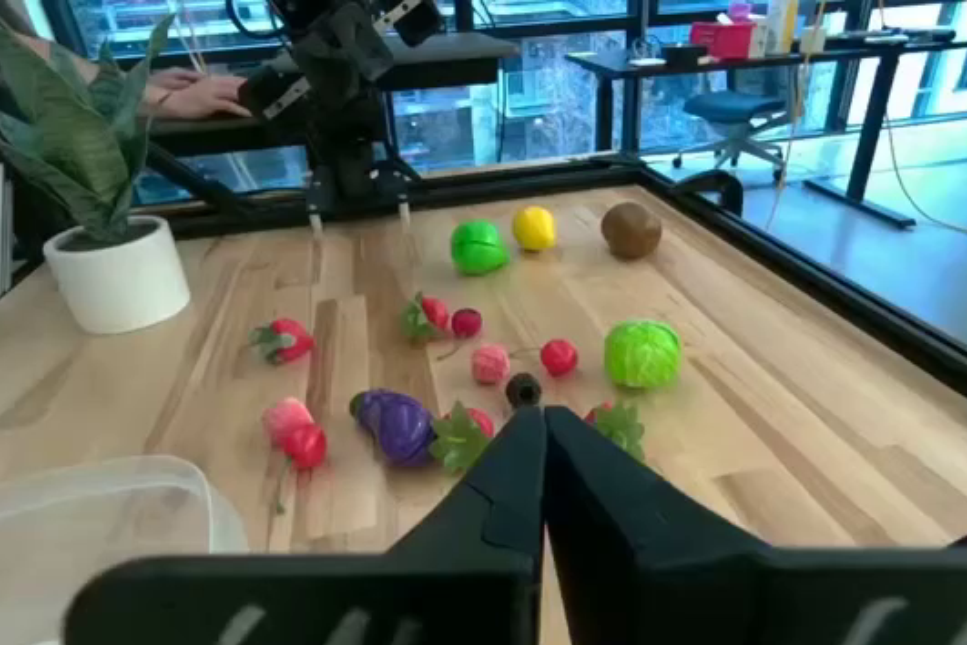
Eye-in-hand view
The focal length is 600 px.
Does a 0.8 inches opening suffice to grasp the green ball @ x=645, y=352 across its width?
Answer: no
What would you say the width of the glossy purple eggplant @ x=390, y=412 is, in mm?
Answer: 32 millimetres
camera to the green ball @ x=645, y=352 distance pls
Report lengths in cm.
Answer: 37.3 centimetres
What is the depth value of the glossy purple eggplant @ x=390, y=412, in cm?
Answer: 34.4 centimetres
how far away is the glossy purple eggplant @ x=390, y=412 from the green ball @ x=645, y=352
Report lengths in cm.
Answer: 16.1 centimetres
